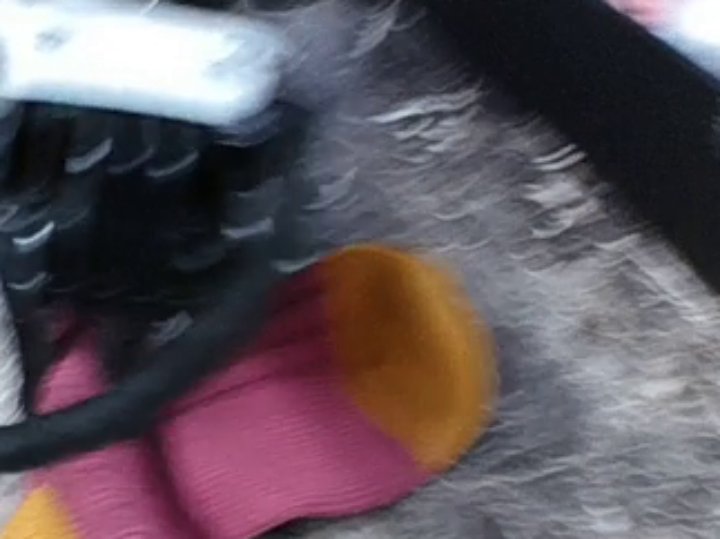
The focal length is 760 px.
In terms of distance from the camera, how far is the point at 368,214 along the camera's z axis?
0.277m

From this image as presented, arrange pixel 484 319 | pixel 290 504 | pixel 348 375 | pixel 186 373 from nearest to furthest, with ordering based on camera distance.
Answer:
pixel 186 373 < pixel 290 504 < pixel 348 375 < pixel 484 319

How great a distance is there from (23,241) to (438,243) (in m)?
0.194

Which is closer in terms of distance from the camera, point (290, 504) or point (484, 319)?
point (290, 504)

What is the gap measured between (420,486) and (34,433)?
132 millimetres

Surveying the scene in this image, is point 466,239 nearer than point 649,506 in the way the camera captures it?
No

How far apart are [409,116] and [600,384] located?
0.148 metres

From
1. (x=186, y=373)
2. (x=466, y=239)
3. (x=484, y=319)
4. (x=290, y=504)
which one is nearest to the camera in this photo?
(x=186, y=373)

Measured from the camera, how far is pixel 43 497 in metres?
0.159

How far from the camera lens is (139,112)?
89 mm

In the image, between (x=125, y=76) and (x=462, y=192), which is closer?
(x=125, y=76)

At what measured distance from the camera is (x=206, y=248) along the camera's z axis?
0.096 metres

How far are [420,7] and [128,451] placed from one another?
0.270 m

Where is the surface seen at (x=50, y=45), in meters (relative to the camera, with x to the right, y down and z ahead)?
(-0.043, -0.032, 0.098)

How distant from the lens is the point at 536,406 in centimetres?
22.0

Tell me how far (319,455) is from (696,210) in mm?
149

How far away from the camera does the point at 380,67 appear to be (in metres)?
0.350

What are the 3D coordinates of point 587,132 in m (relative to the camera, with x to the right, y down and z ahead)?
(0.087, -0.052, 0.280)

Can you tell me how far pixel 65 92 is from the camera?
8.8cm

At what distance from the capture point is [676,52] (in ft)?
0.740

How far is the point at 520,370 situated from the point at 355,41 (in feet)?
0.676

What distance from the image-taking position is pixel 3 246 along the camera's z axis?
0.085 metres

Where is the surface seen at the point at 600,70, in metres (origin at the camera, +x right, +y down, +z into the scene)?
(0.087, -0.072, 0.261)
